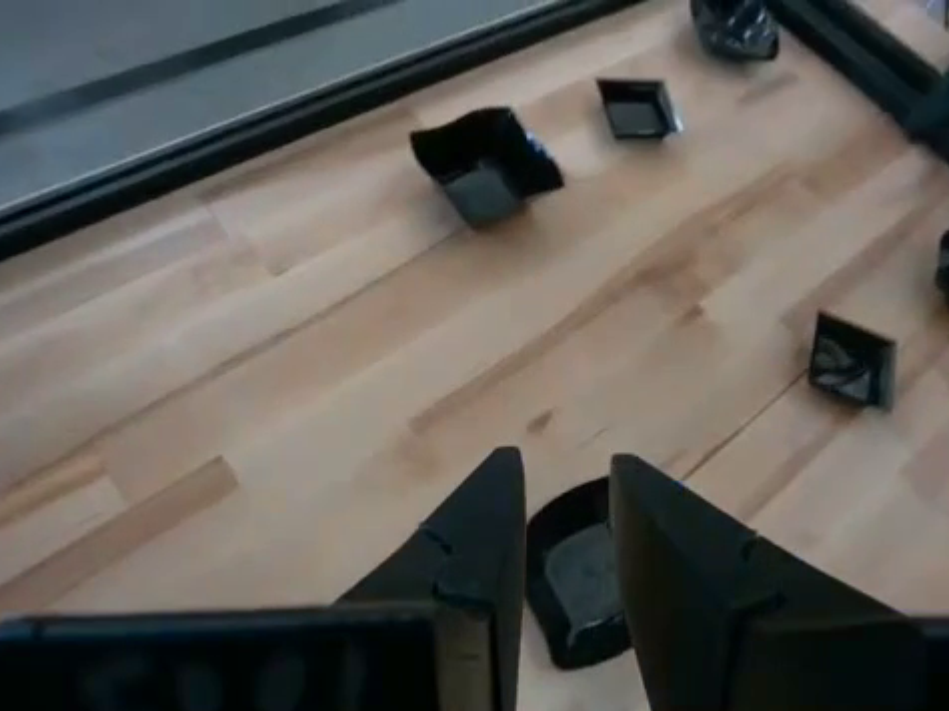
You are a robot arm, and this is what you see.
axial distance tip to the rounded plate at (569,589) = 198 millimeters
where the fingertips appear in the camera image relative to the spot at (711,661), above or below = above
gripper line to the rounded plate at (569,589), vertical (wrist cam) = 182 millimeters down
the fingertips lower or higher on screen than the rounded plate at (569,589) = higher
